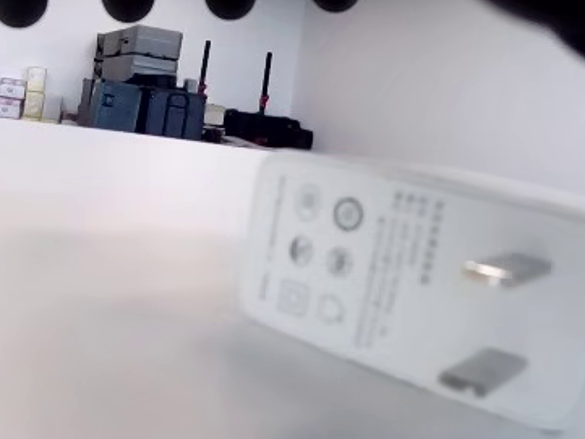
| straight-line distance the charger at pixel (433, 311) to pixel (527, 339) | 0.5 in |
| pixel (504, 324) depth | 3.0 in |
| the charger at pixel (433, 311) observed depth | 3.2 in |
